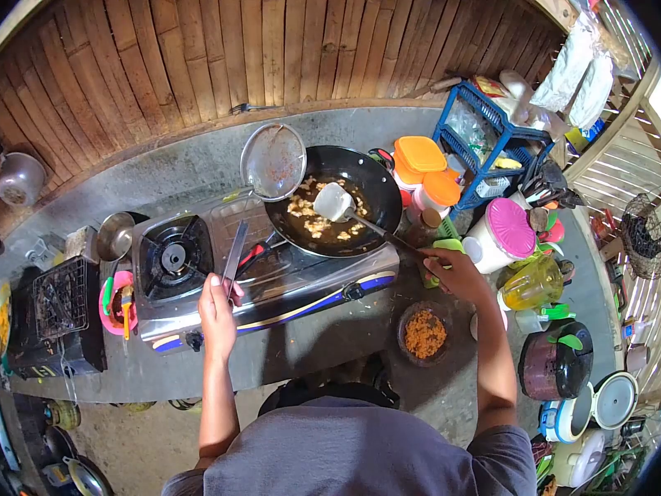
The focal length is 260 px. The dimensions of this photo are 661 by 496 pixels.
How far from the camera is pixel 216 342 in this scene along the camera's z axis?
0.314 meters

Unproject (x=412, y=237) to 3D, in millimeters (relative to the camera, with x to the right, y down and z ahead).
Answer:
(259, -33, 772)

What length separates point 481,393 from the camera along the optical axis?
319mm

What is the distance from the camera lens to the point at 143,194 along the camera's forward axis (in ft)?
2.047

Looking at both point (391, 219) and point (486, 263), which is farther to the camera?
point (486, 263)

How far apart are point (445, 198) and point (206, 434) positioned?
31.65 inches

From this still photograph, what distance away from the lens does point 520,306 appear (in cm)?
68.9

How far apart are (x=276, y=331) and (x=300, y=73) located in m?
0.661

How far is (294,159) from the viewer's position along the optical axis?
0.497 meters

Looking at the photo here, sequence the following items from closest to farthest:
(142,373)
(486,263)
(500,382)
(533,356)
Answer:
(500,382)
(142,373)
(533,356)
(486,263)

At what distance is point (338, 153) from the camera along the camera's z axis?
65.8 centimetres

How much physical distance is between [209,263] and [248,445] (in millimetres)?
466

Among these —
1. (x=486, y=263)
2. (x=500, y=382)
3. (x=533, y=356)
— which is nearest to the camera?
(x=500, y=382)

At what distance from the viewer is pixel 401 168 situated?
0.775 meters

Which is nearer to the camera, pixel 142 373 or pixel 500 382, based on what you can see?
pixel 500 382

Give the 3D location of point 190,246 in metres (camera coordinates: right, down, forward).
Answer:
(-0.371, -0.005, 0.604)

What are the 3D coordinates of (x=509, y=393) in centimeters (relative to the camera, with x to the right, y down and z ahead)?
(29.5, 23.1, 28.4)

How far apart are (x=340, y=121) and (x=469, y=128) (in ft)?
1.478

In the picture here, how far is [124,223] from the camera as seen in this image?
0.772 metres

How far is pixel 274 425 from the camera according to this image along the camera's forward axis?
0.221 metres

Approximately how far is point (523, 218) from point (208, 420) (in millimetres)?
984

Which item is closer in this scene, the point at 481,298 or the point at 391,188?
the point at 481,298

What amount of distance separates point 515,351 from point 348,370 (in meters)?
0.811
